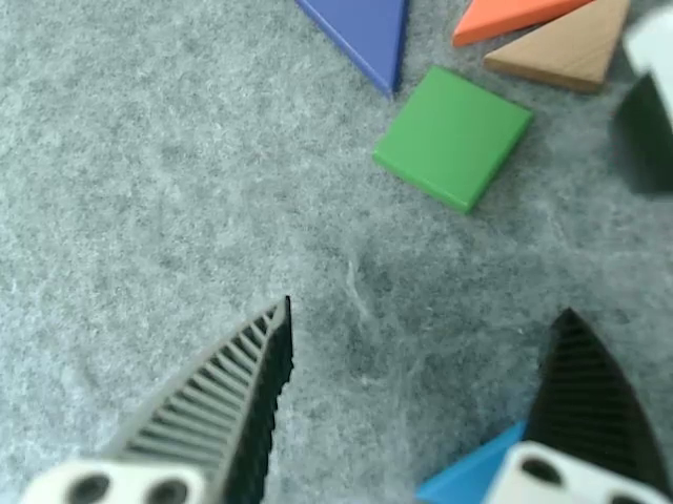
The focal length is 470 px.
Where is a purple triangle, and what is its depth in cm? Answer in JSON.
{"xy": [365, 26], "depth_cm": 15.7}
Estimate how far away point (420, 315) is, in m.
0.146
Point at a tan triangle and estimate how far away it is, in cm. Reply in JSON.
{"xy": [566, 53], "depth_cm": 14.0}
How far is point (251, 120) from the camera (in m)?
0.173
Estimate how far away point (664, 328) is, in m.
0.129
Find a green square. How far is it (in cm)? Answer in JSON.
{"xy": [454, 131], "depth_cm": 14.3}
